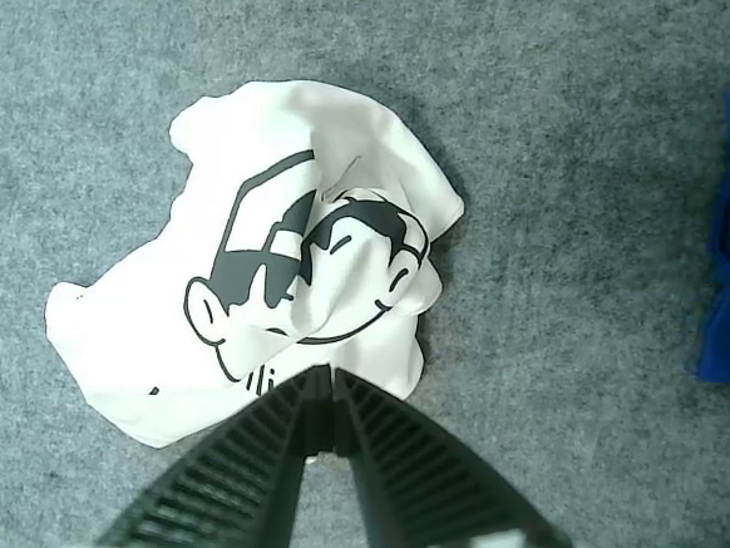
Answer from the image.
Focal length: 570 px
Between the crumpled white shirt at (280, 282) and the spot at pixel (439, 452), which is at greater depth?
crumpled white shirt at (280, 282)

How far off is the spot at pixel (465, 459) from whoever took this picture? Report lengths in millimetres.
95

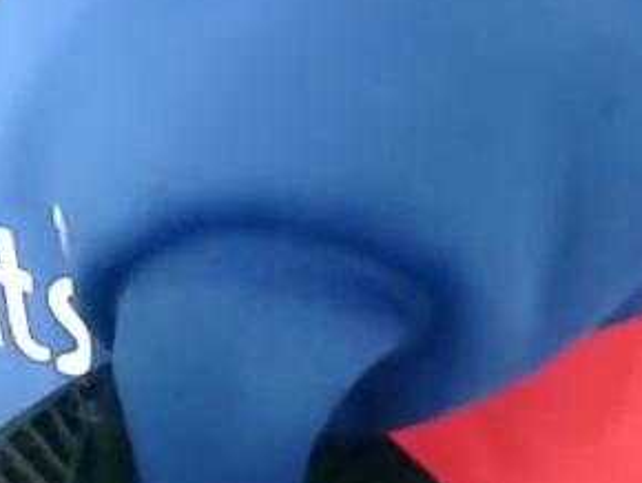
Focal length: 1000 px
How far off is the spot at pixel (69, 464) from whoever took this picture? Report lengths in millimetres.
108

